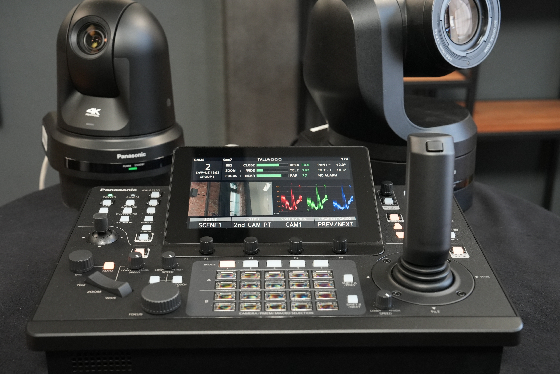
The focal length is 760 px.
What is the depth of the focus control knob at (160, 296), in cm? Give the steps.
Edge pixels: (140, 297), (181, 297)
True span ~ 3.1 cm
Span in pixels = 181 - 140 = 41 px
Distance = focal length * true span / span in pixels = 760 * 3.1 / 41 = 57.5 cm
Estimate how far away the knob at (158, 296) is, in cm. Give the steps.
Edge pixels: (141, 298), (180, 298)
True span ~ 3.0 cm
Span in pixels = 180 - 141 = 39 px
Distance = focal length * true span / span in pixels = 760 * 3.0 / 39 = 58.5 cm
